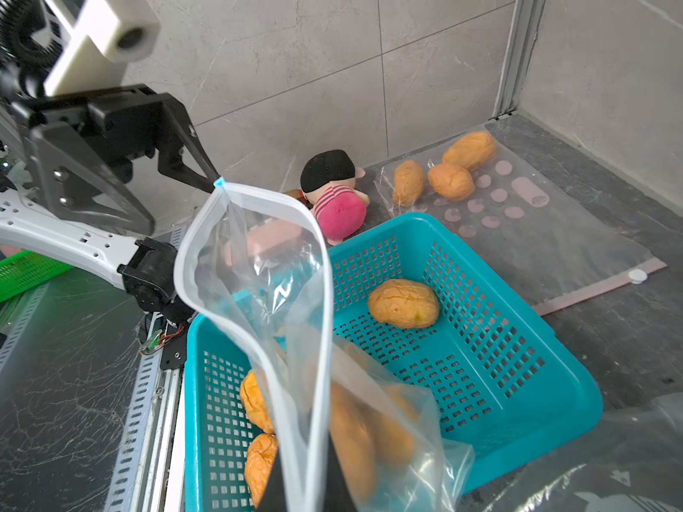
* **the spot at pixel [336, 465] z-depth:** 58 mm
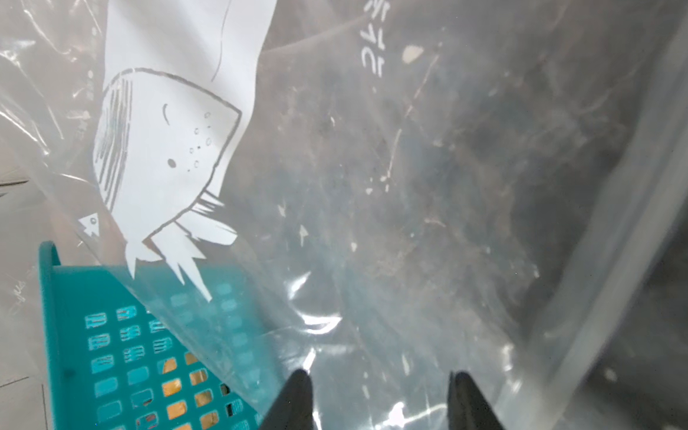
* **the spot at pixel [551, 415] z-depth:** 98 mm
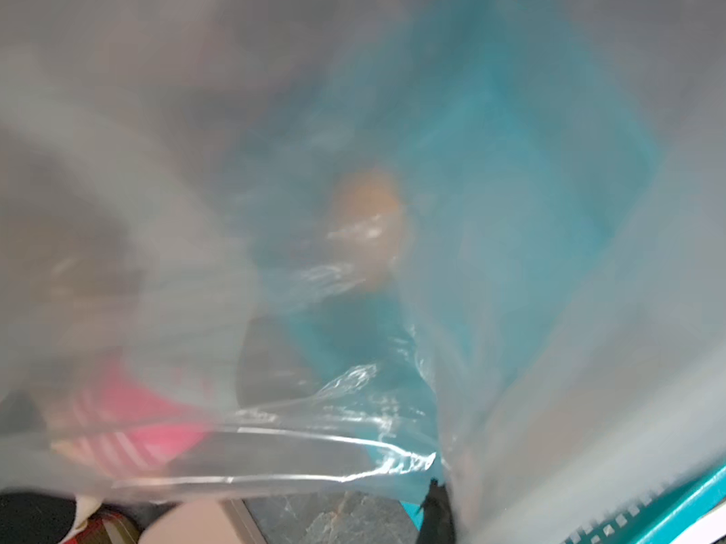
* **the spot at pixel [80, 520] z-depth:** 393 mm
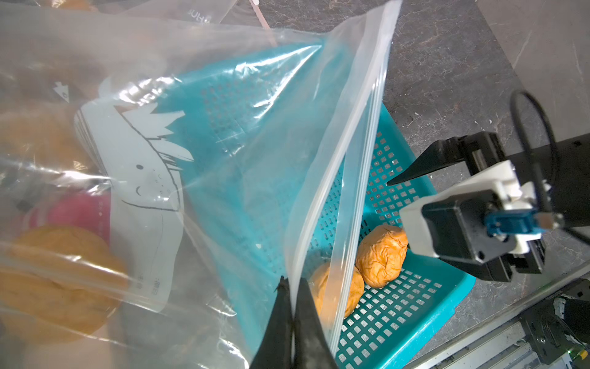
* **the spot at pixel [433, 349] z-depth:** 308 mm
